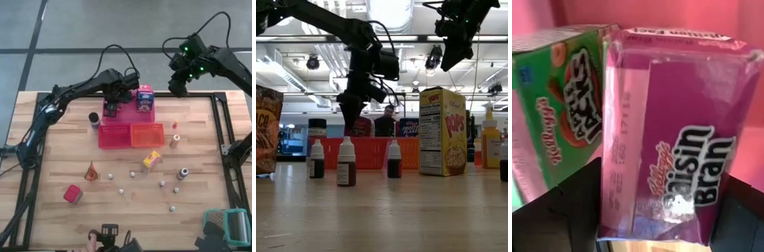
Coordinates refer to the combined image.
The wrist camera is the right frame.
In the left-right direction, how far is the purple Raisin Bran carton at x=670, y=133 from the fingers in centimeters?
0.3 cm to the right
In the wrist camera's image, what's the vertical gap between the purple Raisin Bran carton at x=670, y=133 and the gripper's pointing direction?
A) 3.1 cm up
B) 3.1 cm down
A
